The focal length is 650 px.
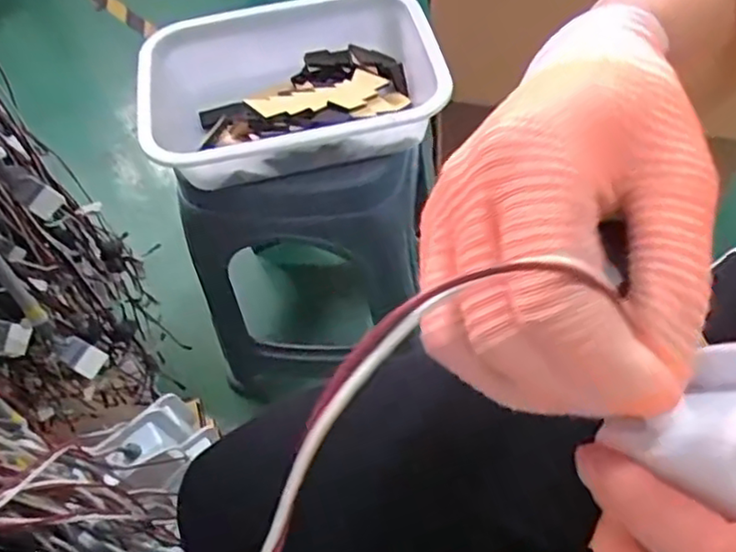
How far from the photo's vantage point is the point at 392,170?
72.2 centimetres

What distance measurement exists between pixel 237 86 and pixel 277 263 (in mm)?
387

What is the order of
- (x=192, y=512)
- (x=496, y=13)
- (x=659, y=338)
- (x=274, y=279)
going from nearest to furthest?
(x=659, y=338)
(x=192, y=512)
(x=496, y=13)
(x=274, y=279)

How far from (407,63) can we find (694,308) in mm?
674

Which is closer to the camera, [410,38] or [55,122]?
[410,38]

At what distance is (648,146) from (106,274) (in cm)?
68.9

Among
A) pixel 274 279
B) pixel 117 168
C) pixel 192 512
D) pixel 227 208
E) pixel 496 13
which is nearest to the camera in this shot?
pixel 192 512

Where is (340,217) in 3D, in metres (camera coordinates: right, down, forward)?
(-0.031, -0.067, 0.747)

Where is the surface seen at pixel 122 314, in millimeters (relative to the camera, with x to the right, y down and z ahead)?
(-310, 48, 841)

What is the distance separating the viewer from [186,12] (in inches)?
73.77

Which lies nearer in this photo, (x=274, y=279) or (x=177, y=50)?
(x=177, y=50)

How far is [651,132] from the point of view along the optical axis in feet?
0.568

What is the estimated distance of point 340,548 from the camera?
41.7 cm

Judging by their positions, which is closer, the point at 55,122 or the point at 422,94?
the point at 422,94

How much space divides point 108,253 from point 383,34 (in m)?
0.407

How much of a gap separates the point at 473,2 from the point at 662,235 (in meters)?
0.884

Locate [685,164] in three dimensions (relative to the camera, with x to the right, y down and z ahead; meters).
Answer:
(0.085, -0.030, 0.171)

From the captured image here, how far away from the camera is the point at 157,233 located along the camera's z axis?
4.220 feet

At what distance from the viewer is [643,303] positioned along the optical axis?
6.50 inches

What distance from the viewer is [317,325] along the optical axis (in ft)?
3.736

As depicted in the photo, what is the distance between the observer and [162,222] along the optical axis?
1.299 metres

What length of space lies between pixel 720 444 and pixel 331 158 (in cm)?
59.0

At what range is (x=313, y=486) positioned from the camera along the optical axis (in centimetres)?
42.7
